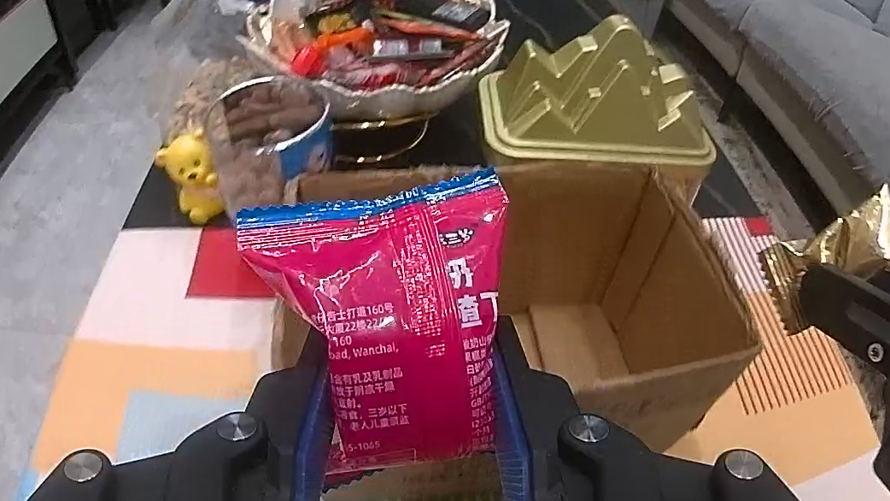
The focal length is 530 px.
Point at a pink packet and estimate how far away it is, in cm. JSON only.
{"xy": [396, 280], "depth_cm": 9.7}
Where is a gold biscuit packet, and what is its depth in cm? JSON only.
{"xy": [856, 234], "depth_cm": 11.3}
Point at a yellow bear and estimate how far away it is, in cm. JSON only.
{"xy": [187, 161], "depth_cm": 44.9}
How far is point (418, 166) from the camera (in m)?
0.55
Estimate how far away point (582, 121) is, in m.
0.40
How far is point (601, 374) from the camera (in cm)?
35.7
